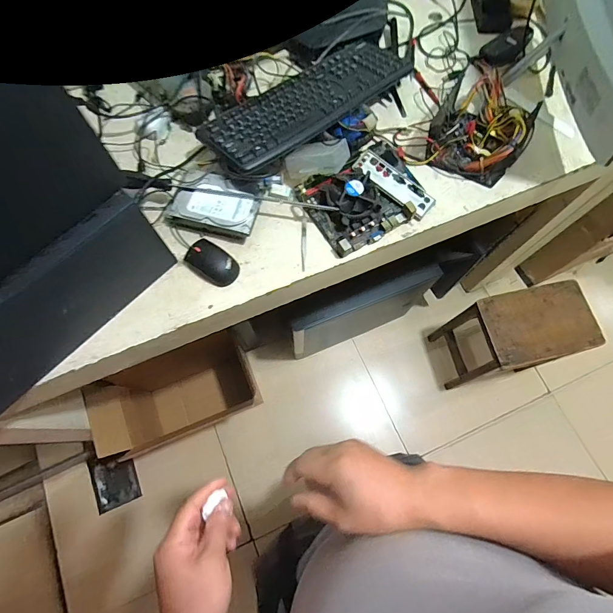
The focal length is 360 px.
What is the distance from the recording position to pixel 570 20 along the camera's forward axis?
0.602 m

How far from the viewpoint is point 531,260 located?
4.552 ft

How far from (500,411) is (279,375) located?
0.843 meters

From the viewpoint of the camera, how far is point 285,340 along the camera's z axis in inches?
54.70

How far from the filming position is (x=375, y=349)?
1.406 m

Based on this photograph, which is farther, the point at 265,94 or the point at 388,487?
the point at 265,94

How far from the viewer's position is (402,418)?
133.3 centimetres

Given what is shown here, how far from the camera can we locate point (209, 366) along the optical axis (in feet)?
4.274

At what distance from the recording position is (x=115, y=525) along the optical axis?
119.8 cm

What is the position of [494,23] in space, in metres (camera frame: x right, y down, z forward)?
(0.397, -0.598, 0.764)

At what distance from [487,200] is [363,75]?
32.8 cm

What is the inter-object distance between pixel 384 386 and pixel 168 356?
79.0 centimetres

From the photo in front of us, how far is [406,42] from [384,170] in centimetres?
32.6

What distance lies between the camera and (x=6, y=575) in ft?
3.827

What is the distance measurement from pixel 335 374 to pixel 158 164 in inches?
39.05

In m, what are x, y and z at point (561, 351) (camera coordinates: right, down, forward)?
(0.723, 0.126, 1.025)

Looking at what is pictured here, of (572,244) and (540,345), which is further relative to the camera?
(572,244)

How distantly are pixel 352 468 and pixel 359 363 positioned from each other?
1.099 metres

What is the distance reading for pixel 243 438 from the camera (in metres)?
1.299

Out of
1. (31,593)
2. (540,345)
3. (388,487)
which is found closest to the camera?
(388,487)

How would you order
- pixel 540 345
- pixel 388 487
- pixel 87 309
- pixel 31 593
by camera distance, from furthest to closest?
1. pixel 31 593
2. pixel 540 345
3. pixel 87 309
4. pixel 388 487

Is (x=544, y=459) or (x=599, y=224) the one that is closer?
(x=599, y=224)

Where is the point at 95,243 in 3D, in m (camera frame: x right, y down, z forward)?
(-0.336, -0.100, 0.576)
